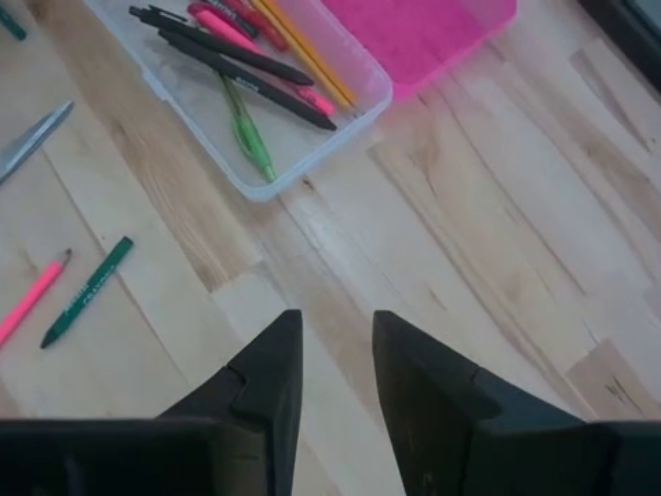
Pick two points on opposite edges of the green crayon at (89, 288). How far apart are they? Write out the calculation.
True size ≈ 8.7 cm
Edges: (43, 348), (128, 240)
Size in pixels = √((128 - 43)² + (348 - 240)²) = 137 px
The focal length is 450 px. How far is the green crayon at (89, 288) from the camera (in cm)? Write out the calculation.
Distance from the camera = focal length × true size / size in pixels = 450 × 8.7 / 137 = 28.6 cm
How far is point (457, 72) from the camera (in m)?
0.363
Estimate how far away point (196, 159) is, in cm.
32.7
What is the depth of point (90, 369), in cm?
28.8
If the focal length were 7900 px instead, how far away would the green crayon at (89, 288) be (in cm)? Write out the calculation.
Distance from the camera = focal length × true size / size in pixels = 7900 × 8.7 / 137 = 501.7 cm
